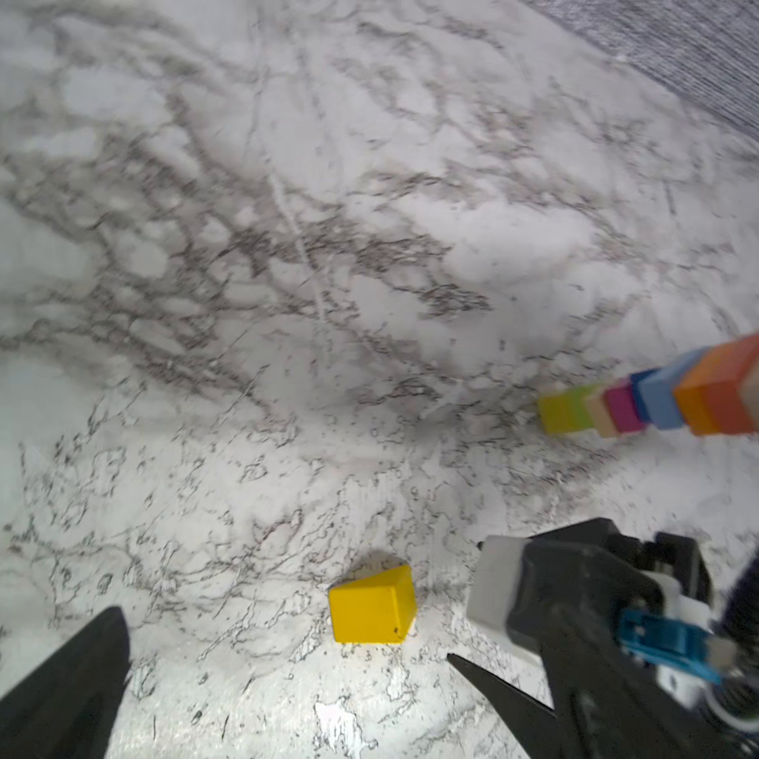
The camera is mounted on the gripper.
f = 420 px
Operator: For a person standing opposite the camera and facing it, which side of the tower at (682, 397) is the wedge at (372, 604) on from their point of view, left or right?
Robot: Right
Operator: Would pushing the tower at (682, 397) to the left, as seen from the camera, move it toward the wedge at (372, 604)?
Robot: Yes
